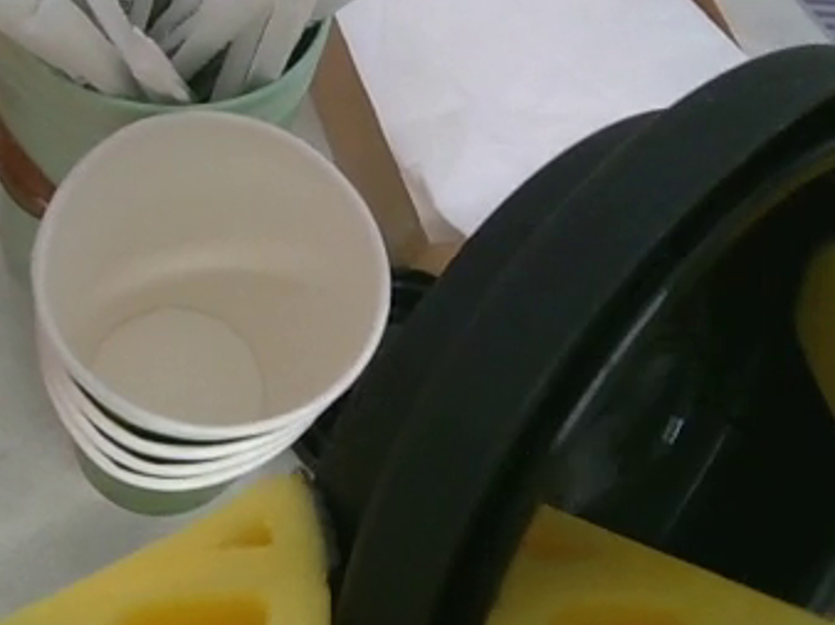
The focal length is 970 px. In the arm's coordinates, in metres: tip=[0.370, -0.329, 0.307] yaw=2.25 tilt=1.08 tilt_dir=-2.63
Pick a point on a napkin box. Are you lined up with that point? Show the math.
Napkin box: pixel (512, 30)
Where the gripper would land if it went straight down: (404, 548)
Offset right in the picture: about 0.131 m
Offset up in the picture: about 0.306 m
Picture right, in the arm's axes = (cos(yaw), sin(yaw)) = (cos(2.25), sin(2.25)) = (-0.628, 0.778)
Picture up, in the arm's axes = (-sin(yaw), cos(yaw)) = (-0.778, -0.628)
Move = offset right * picture right + offset up * picture up = 0.131 * (-0.628, 0.778) + 0.306 * (-0.778, -0.628) = (-0.320, -0.090) m
Goal = tip + move = (0.370, -0.329) + (-0.320, -0.090) = (0.050, -0.419) m
Length of the move = sqrt((-0.320)^2 + (-0.090)^2) = 0.332 m
Lined up (within 0.02 m)? 0.332 >= 0.02, so no
